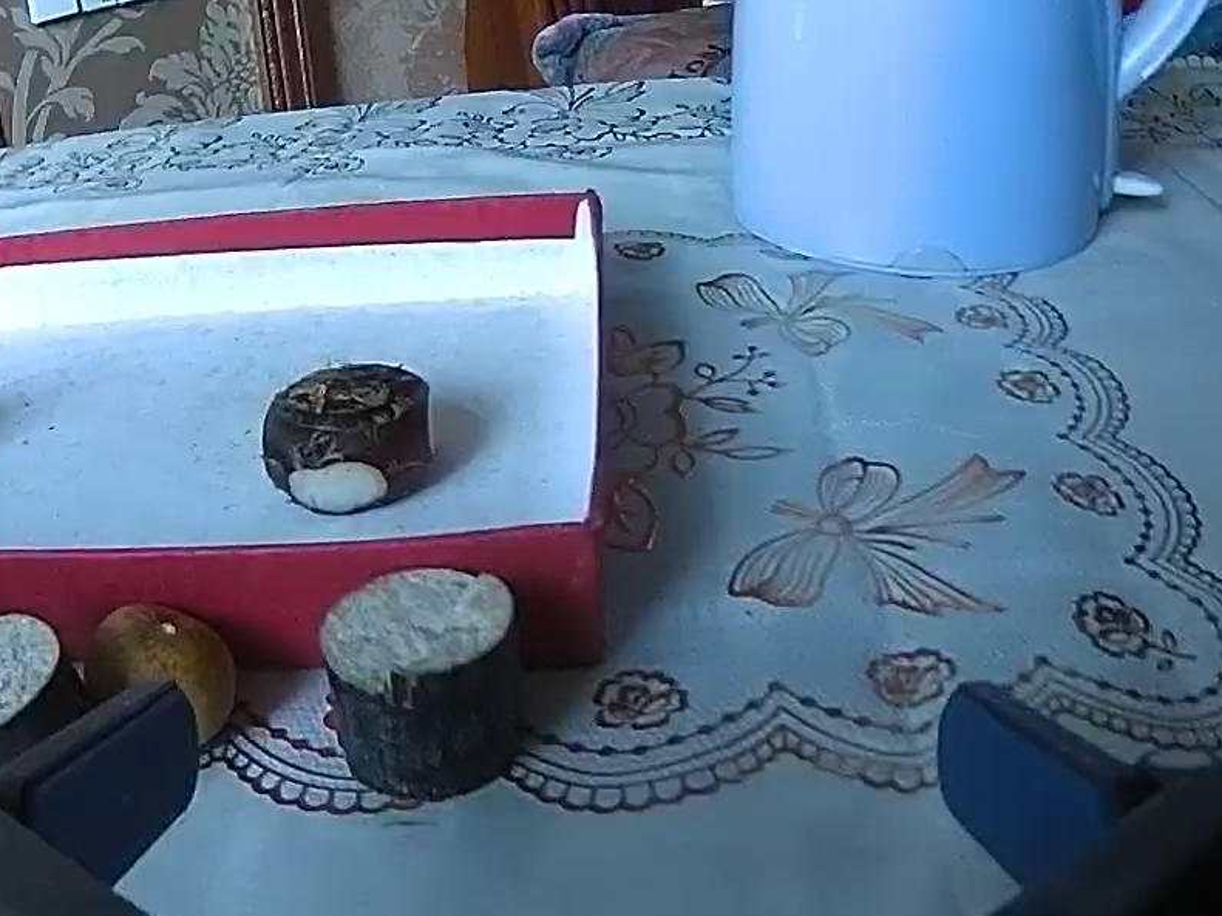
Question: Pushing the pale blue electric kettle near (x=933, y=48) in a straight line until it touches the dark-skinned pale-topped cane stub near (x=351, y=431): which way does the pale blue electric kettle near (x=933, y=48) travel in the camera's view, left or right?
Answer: left

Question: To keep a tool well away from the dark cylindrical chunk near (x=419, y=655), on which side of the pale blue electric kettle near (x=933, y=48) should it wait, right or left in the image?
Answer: right

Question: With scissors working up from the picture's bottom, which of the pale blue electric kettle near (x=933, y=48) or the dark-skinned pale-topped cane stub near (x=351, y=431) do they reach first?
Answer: the dark-skinned pale-topped cane stub

